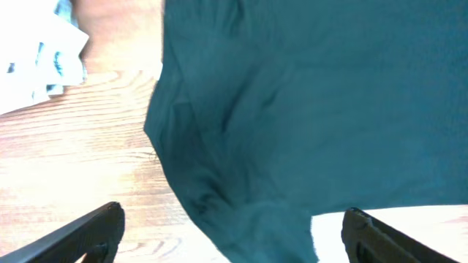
distance, fingertips to the black garment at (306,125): 29 centimetres
